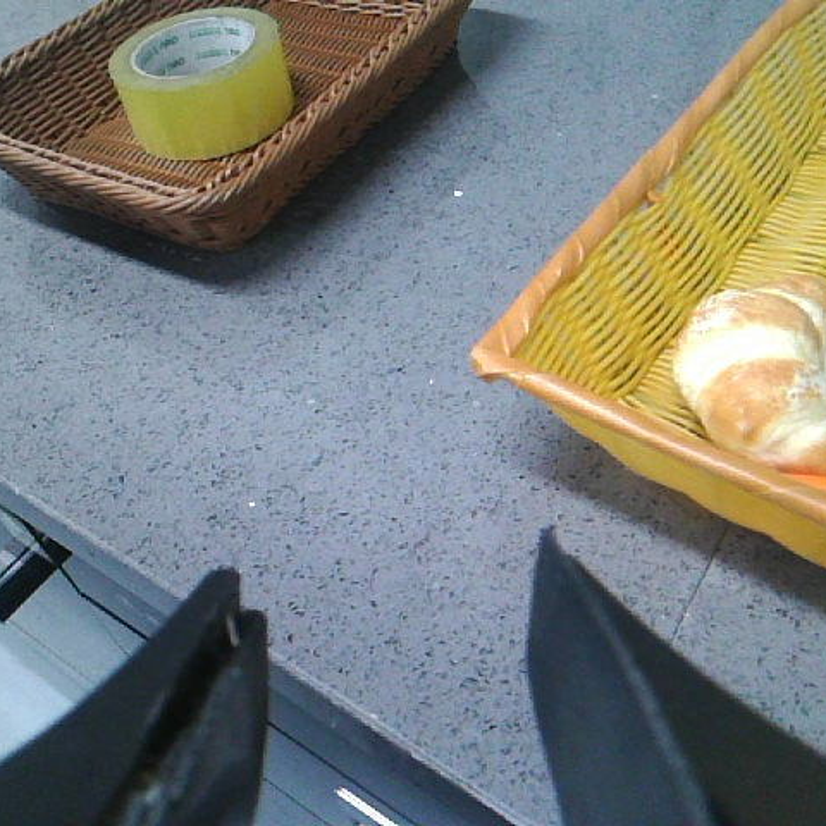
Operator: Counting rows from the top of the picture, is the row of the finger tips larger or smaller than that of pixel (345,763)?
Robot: smaller
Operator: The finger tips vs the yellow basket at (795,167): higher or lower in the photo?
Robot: lower
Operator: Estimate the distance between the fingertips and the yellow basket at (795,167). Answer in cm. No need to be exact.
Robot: 44 centimeters
